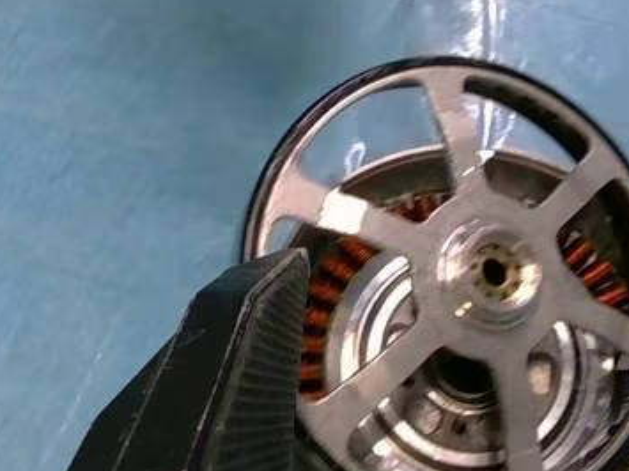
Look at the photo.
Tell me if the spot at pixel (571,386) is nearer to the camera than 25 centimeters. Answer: yes
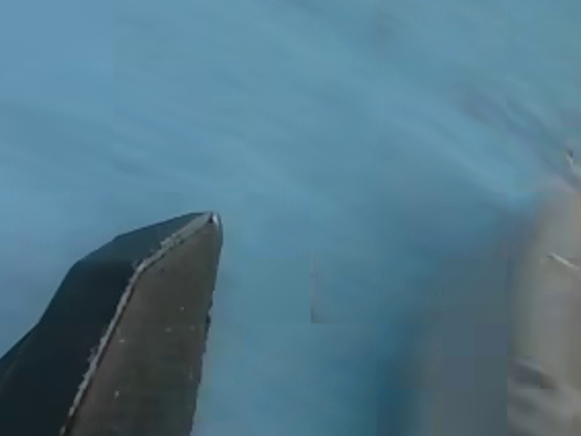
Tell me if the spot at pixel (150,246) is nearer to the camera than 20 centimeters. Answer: yes
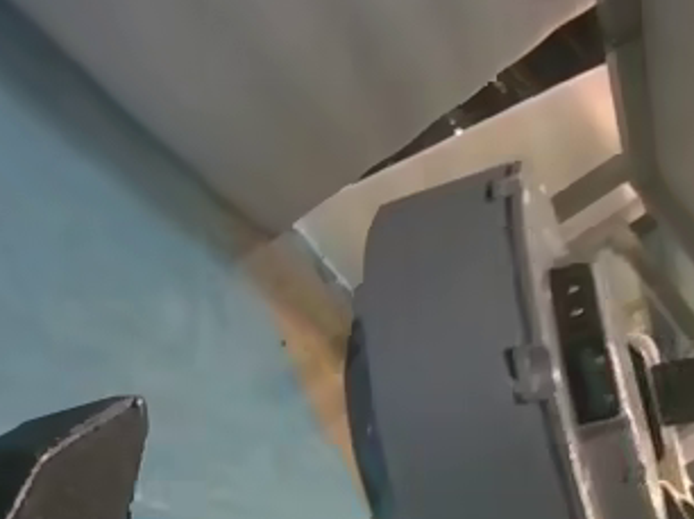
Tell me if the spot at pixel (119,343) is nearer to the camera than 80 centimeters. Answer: yes
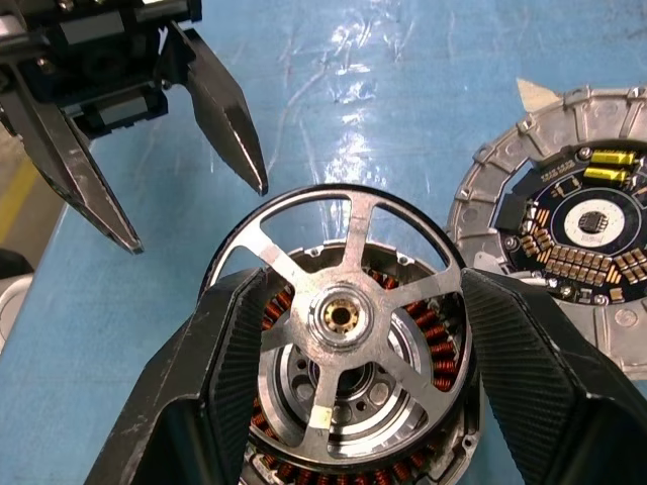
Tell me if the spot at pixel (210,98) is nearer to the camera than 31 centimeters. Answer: yes
